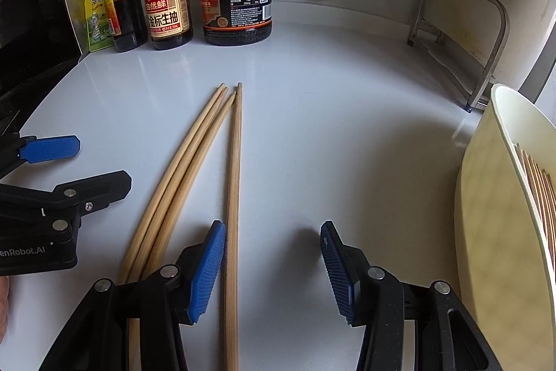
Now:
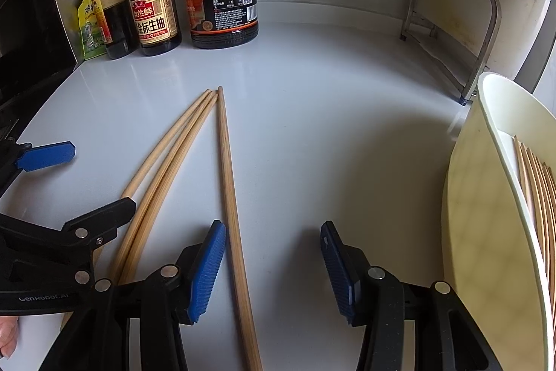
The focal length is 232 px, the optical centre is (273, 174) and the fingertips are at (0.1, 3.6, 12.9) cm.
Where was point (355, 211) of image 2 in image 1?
[371, 212]
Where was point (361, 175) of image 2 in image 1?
[375, 177]
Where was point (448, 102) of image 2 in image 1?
[454, 109]
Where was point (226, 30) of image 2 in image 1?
[241, 28]
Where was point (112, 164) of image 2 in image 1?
[117, 160]
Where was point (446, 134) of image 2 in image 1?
[451, 139]
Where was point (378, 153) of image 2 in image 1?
[391, 156]
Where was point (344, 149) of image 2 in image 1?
[358, 151]
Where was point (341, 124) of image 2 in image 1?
[354, 126]
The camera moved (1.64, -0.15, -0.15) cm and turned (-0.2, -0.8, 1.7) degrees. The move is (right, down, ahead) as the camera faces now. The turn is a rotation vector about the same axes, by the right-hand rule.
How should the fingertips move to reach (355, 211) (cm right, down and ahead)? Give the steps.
Match in image 1: (371, 212)
Lens distortion: too large to triangulate
Depth ≈ 13.6 cm
Right of the camera ≈ 5.1 cm
Down from the camera ≈ 2.3 cm
From the fingertips = (right, down, depth) - fingertips = (5.1, 2.3, 13.6) - (0.1, 3.6, 12.9) = (5.0, -1.3, 0.7) cm
Would the fingertips close on that exact spot? maybe
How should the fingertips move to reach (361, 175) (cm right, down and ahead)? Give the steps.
Match in image 1: (375, 177)
Lens distortion: too large to triangulate
Depth ≈ 15.2 cm
Right of the camera ≈ 6.1 cm
Down from the camera ≈ 0.1 cm
From the fingertips = (right, down, depth) - fingertips = (6.1, 0.1, 15.2) - (0.1, 3.6, 12.9) = (6.0, -3.5, 2.3) cm
Would the fingertips close on that exact spot? no
